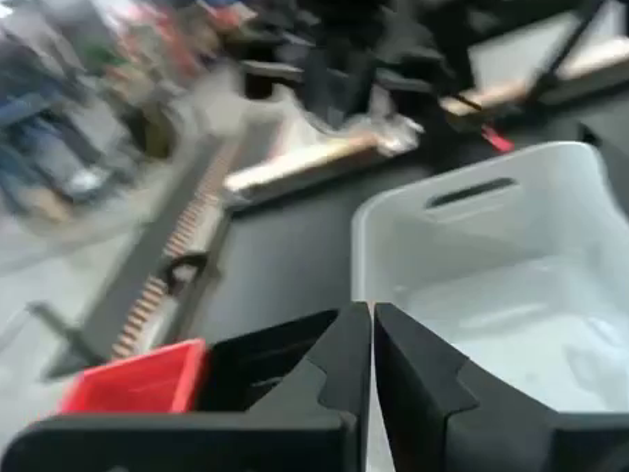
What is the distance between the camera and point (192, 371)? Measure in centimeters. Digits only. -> 31.2
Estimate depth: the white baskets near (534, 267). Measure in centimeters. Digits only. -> 30.7
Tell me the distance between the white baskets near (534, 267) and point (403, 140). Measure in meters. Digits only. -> 0.452
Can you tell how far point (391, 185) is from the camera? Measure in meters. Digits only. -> 0.642
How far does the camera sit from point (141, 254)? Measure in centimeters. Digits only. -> 288.1
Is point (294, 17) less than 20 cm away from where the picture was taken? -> no
